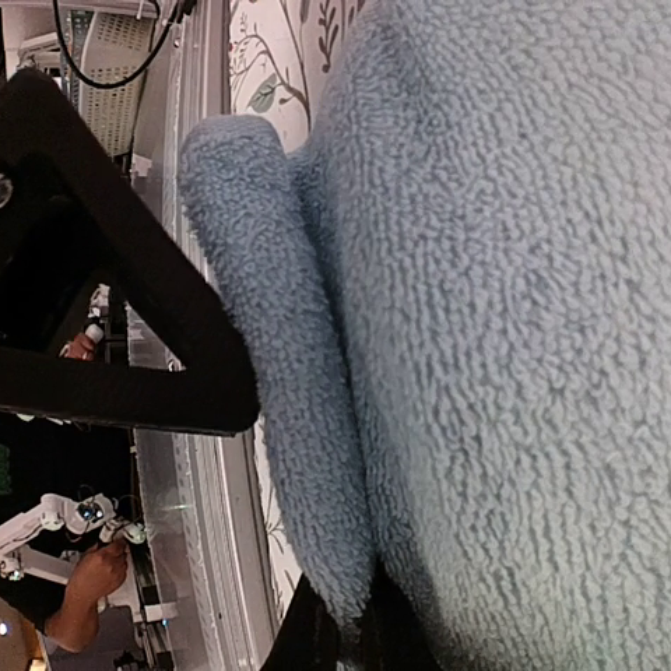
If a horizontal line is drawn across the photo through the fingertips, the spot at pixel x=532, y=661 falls below it.
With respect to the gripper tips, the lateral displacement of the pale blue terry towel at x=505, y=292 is 0.017 meters to the right.
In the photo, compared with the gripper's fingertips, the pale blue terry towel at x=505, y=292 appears higher.
